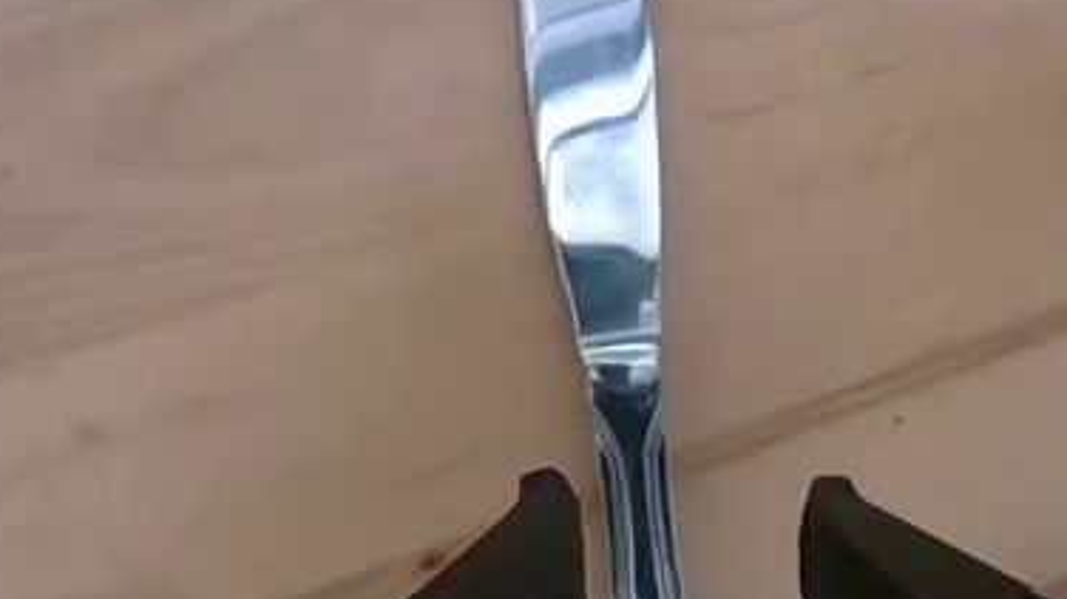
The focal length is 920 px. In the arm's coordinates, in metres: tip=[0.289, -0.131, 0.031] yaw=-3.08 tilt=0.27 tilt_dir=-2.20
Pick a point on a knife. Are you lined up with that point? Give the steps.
Knife: pixel (600, 214)
Spot straight below the gripper: (629, 459)
Error right in the picture ≈ -0.004 m
Error up in the picture ≈ 0.037 m
Picture right, in the arm's axes = (cos(yaw), sin(yaw)) = (cos(-3.08), sin(-3.08)) = (-0.998, -0.062)
Picture up, in the arm's axes = (-sin(yaw), cos(yaw)) = (0.062, -0.998)
Move = error right × picture right + error up × picture up = -0.004 × (-0.998, -0.062) + 0.037 × (0.062, -0.998) = (0.006, -0.037) m
Target = tip + move = (0.289, -0.131) + (0.006, -0.037) = (0.295, -0.168) m
Length of the move = √(0.006² + (-0.037)²) = 0.037 m
Lined up (within 0.02 m)? 0.037 ≥ 0.02, so no
